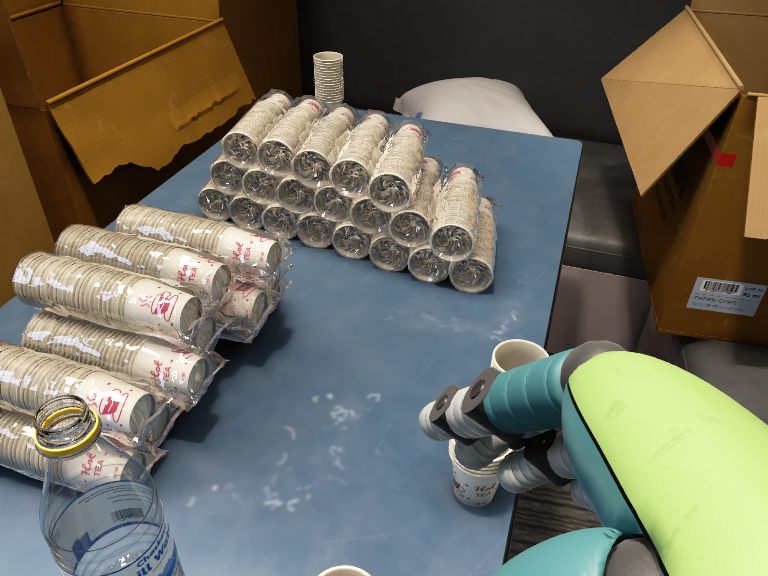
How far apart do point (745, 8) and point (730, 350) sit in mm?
694

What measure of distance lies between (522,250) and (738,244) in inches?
17.50

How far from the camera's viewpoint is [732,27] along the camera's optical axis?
129.5 cm

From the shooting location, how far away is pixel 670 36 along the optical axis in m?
1.254

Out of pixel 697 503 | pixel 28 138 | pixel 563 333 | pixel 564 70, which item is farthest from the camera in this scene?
pixel 564 70

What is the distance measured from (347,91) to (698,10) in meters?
1.080

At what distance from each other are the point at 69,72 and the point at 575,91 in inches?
52.37

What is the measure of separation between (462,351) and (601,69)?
4.568 feet

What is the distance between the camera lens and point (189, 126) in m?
1.182

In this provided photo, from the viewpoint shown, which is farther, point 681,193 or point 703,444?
point 681,193

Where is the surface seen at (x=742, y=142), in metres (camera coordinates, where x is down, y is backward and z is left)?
(-0.216, -0.945, -0.533)

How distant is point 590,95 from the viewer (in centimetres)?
182.7

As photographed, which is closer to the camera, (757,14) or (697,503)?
(697,503)

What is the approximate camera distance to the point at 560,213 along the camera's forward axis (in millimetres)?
921

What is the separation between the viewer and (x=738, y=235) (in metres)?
1.031

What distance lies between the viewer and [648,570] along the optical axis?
86 millimetres

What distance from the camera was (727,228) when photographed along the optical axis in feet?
3.372

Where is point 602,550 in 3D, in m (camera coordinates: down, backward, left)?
(0.038, -0.091, -0.031)

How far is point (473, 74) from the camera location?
6.228ft

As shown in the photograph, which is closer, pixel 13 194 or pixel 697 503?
pixel 697 503

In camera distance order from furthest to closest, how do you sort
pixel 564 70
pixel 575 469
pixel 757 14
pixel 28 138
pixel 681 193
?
pixel 564 70
pixel 757 14
pixel 681 193
pixel 28 138
pixel 575 469

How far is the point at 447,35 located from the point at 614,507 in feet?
6.321

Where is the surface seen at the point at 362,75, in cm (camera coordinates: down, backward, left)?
(-67.3, -201.0, 6.8)
